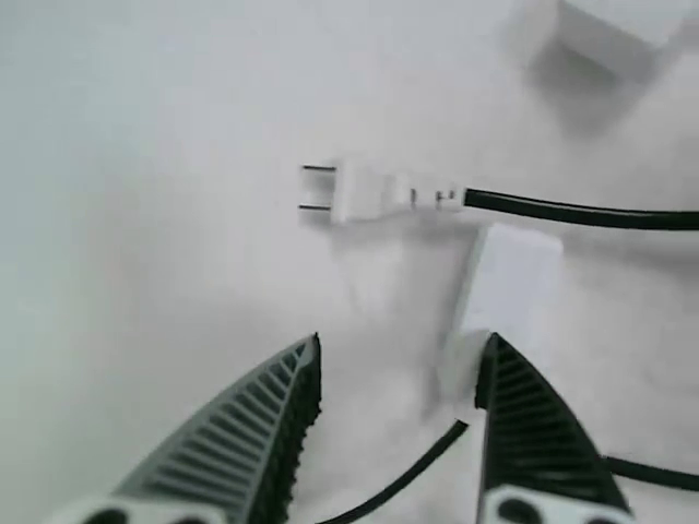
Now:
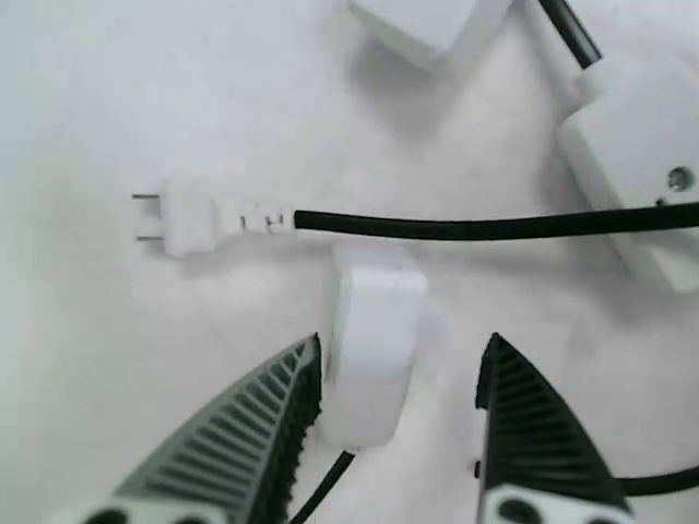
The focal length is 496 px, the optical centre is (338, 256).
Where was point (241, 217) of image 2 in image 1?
[412, 190]
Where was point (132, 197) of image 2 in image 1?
[304, 168]
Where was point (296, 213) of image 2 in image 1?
[467, 191]
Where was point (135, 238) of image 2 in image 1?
[298, 207]
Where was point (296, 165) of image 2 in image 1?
[469, 146]
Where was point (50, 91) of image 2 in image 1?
[241, 61]
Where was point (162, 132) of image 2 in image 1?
[342, 106]
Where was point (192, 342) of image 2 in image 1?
[339, 311]
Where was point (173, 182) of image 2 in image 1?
[348, 153]
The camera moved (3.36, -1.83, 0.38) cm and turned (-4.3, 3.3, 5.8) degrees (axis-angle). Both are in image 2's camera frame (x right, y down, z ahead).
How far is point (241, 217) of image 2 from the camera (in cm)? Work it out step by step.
Same point in image 1: (412, 190)
Lens distortion: small
With the camera's turn undone = (412, 190) rotated by (4.3, -3.3, -5.8) degrees = (375, 146)
Parallax in x = 375 - 241 = 134 px
Pixels from centre = 375 - 338 = 37 px
Depth = (focal length × move right - pixels from centre × move ahead) / parallax = (496 × 3.36 - 37 × 0.38) / 134 = (1666.56 - 14.06) / 134 = 1652.5 / 134 = 12.3 cm
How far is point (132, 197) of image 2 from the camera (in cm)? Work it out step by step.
Same point in image 1: (304, 168)
Lens distortion: small
With the camera's turn undone = (304, 168) rotated by (4.3, -3.3, -5.8) degrees = (264, 134)
Parallax in x = 264 - 132 = 132 px
Pixels from centre = 264 - 338 = -74 px
Depth = (focal length × move right - pixels from centre × move ahead) / parallax = (496 × 3.36 - (-74) × 0.38) / 132 = (1666.56 - (-28.12)) / 132 = 1694.68 / 132 = 12.8 cm
